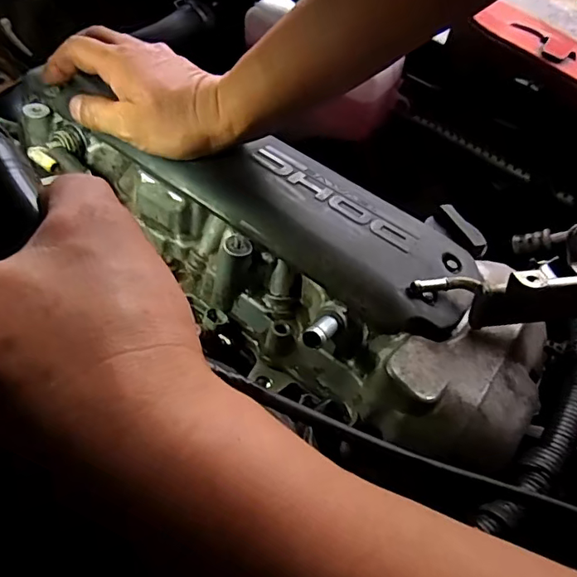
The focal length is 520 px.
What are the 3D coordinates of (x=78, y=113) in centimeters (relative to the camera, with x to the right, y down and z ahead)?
(-15.5, -12.9, 38.1)

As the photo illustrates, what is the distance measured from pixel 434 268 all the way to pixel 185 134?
0.642ft

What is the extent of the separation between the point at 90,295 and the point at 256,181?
10.39 inches

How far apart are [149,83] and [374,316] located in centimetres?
21.7

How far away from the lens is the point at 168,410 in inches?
4.72

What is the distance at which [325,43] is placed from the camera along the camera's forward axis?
32.2cm

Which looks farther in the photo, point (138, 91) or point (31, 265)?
point (138, 91)

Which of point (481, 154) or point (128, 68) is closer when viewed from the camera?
point (128, 68)

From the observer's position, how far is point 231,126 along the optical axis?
352mm

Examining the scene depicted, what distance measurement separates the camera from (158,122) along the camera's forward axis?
0.351 metres

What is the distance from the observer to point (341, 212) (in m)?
0.377

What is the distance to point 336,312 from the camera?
0.335m

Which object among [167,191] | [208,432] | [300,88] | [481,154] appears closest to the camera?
[208,432]

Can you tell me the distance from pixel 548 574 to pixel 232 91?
31.2 cm

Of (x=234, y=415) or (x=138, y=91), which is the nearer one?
(x=234, y=415)

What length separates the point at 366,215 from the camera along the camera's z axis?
1.249ft

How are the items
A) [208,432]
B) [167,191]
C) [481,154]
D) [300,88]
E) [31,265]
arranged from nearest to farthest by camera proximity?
[208,432], [31,265], [300,88], [167,191], [481,154]

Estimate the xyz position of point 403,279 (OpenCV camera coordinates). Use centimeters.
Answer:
(7.6, -0.6, 34.2)

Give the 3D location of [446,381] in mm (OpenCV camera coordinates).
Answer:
(95, 56, 309)

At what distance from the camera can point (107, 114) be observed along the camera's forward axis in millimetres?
360

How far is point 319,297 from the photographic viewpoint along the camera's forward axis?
13.52 inches

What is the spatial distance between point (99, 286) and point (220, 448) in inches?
2.15

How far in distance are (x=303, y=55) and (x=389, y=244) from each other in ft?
0.449
